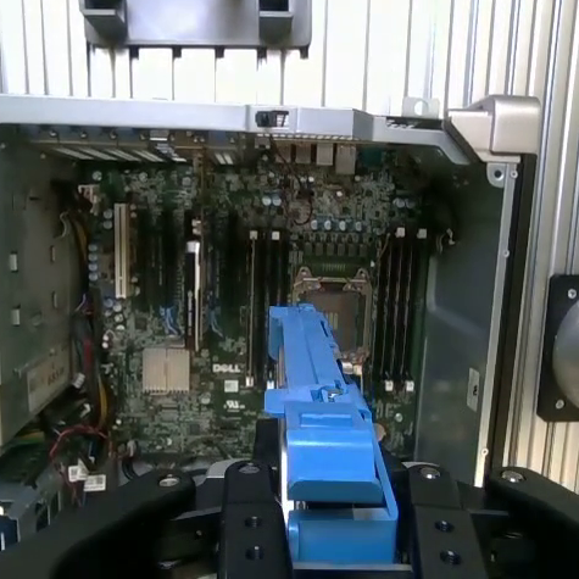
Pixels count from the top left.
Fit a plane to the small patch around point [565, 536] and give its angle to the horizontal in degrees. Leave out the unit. 77
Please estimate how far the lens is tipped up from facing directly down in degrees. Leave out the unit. 6
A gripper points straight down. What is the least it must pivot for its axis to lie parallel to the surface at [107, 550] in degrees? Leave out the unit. 36
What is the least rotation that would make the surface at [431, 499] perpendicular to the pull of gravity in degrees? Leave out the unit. 89
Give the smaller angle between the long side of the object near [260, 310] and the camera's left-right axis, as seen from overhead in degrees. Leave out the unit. 88
